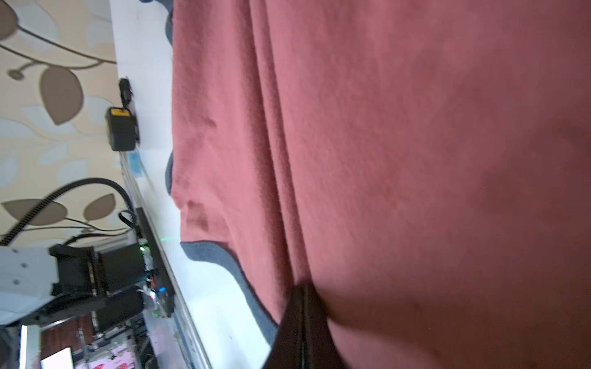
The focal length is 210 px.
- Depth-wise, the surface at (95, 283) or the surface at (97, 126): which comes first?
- Should be the surface at (95, 283).
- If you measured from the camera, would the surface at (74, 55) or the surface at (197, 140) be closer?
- It looks like the surface at (197, 140) is nearer.
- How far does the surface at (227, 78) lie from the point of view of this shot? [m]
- Maybe 0.104 m.
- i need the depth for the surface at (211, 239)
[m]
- Estimated at 0.160 m.
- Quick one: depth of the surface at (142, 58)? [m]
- It's about 0.250 m away.
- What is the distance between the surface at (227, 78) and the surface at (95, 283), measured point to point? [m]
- That's roughly 0.385 m.
